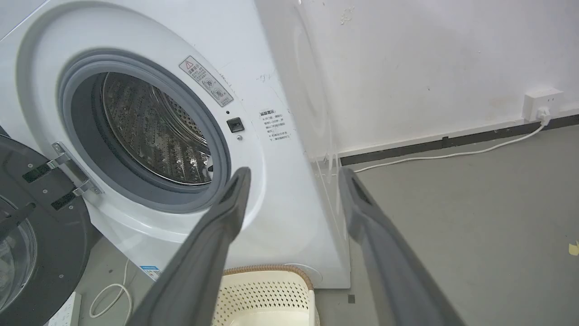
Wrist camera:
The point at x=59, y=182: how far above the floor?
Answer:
It's 47.0cm up.
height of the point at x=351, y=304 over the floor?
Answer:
It's 0.0cm up.
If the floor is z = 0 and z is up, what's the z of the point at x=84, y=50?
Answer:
Its height is 64.7cm.
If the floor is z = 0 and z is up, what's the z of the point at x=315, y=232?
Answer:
Its height is 24.5cm.
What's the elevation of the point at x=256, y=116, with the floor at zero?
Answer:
It's 48.8cm up.
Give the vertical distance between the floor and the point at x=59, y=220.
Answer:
Its height is 40.6cm.
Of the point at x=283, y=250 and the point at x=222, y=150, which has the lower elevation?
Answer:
The point at x=283, y=250 is lower.
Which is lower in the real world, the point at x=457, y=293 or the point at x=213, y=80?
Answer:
The point at x=457, y=293 is lower.
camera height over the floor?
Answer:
The camera is at 58.4cm.
